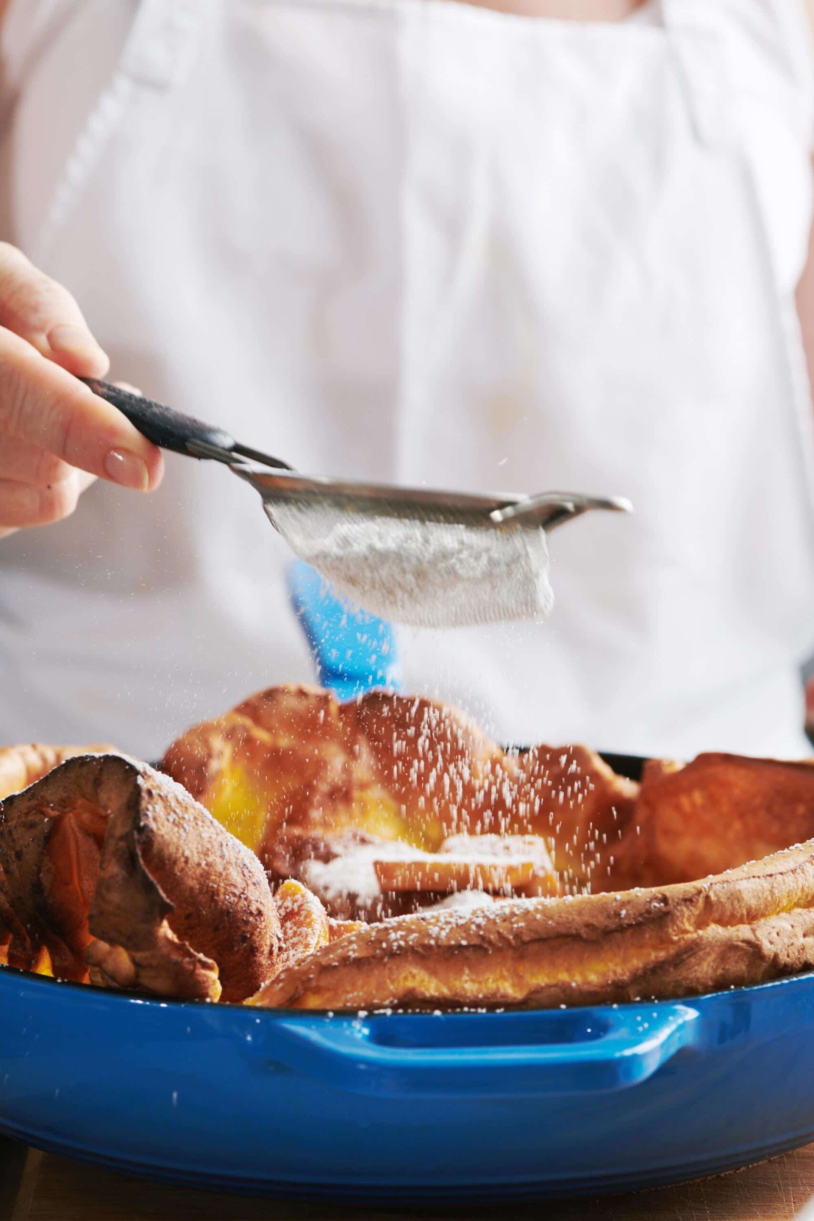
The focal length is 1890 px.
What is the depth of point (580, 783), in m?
0.672
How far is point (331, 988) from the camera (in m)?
0.451
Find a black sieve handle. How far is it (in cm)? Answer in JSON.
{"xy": [161, 420], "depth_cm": 57.8}
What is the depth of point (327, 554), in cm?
56.5
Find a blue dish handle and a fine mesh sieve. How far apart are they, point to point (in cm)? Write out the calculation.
Blue dish handle: pixel (489, 1050), depth: about 42.8 cm
Fine mesh sieve: pixel (392, 530), depth: about 56.2 cm
Gap across the image: about 12.6 cm
Depth gap = 56.2 - 42.8 = 13.4 cm
Straight-line distance = sqrt(gap across the image^2 + depth gap^2) = sqrt(12.6^2 + 13.4^2) = 18.4 cm
